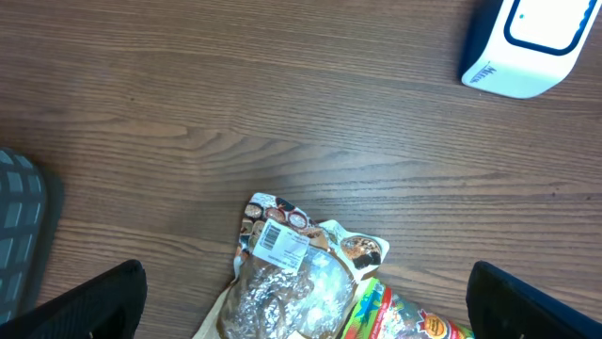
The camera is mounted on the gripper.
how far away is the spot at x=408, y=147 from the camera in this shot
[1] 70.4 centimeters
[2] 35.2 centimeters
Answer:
[2]
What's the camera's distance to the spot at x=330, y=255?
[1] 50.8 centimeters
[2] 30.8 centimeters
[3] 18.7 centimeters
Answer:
[2]
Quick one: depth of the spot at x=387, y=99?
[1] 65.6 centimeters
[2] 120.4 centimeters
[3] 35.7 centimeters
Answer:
[3]
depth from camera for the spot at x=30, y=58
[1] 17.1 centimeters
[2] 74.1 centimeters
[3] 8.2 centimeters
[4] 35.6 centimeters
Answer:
[4]
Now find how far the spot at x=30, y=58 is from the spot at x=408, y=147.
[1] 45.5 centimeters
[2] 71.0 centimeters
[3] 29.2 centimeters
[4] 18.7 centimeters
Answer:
[1]
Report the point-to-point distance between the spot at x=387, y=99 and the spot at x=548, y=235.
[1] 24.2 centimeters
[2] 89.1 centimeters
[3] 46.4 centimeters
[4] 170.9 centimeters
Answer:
[1]
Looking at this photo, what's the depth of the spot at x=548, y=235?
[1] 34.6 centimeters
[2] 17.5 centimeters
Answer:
[1]
